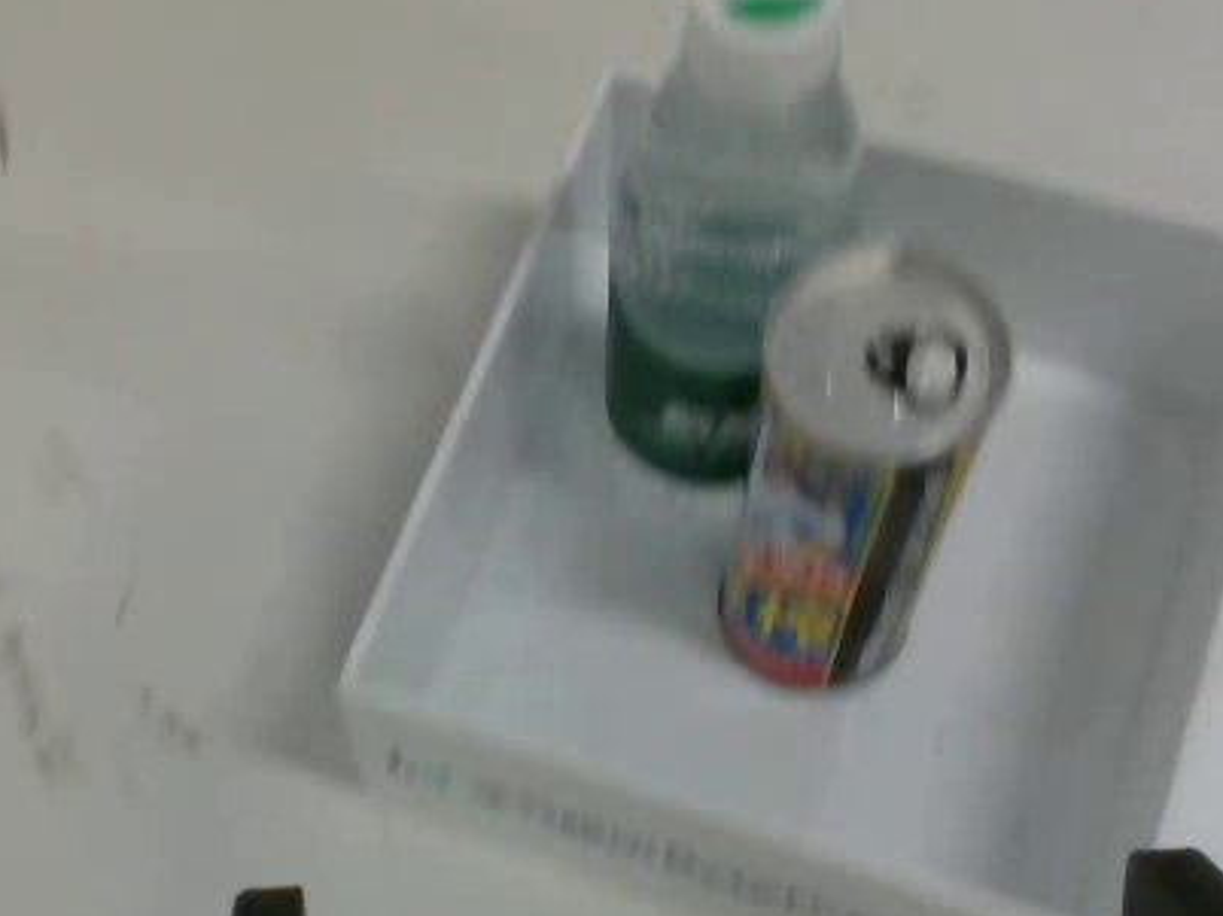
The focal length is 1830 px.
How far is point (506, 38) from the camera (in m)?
0.602
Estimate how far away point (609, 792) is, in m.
0.432
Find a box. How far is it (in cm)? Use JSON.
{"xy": [932, 820], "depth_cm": 48.1}
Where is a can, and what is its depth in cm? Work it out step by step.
Location: (883, 339)
Opposite edges: (763, 432), (949, 507)
Span in pixels = √((949 - 763)² + (507 - 432)²) = 201 px
Real span ≈ 4.5 cm
Depth = focal length × real span / span in pixels = 1830 × 4.5 / 201 = 41.0 cm
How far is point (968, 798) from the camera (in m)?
0.482
